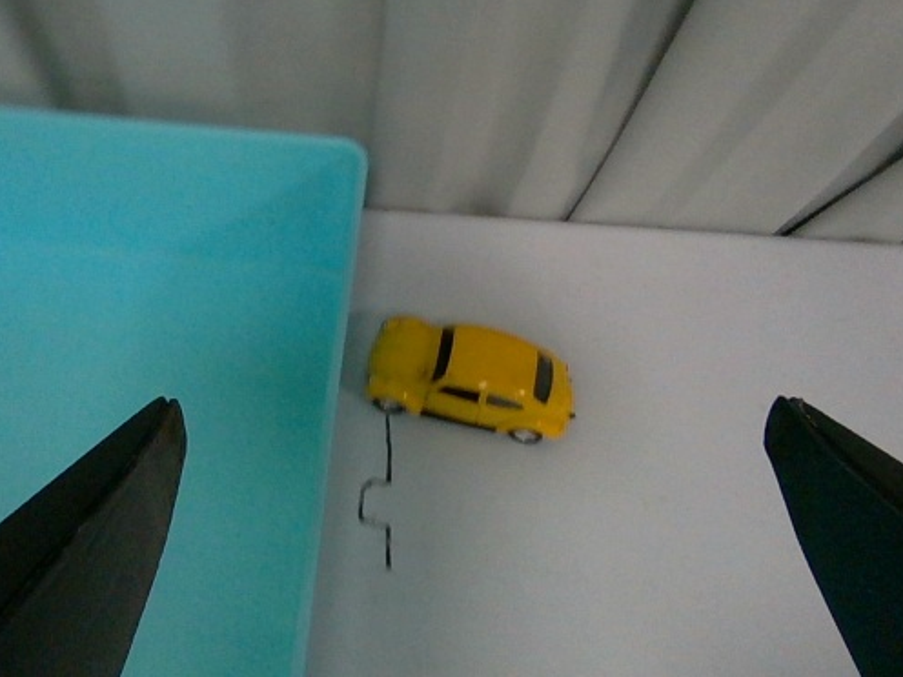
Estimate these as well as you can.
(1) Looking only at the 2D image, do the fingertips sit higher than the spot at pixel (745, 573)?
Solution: yes
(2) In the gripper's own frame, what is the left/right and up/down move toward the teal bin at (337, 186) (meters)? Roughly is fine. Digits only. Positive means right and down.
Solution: (-0.04, 0.08)
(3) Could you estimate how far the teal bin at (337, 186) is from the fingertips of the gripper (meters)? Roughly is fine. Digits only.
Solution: 0.26
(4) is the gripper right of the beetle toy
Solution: no
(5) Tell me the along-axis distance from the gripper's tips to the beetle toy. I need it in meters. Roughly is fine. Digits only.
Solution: 0.19
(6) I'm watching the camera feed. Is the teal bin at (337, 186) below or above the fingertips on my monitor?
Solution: above
